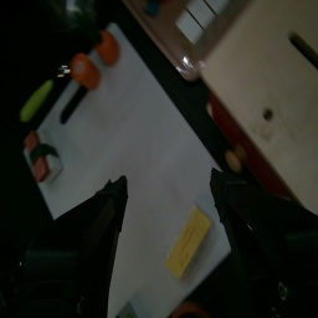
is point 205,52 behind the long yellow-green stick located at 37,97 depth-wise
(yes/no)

No

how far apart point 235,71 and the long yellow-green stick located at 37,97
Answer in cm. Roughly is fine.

Just about 36 centimetres.

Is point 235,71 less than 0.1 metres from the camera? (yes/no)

No

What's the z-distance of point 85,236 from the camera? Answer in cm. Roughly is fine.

8 centimetres from the camera.

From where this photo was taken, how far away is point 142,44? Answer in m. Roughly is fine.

0.35 metres, roughly.

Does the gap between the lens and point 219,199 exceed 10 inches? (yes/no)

No

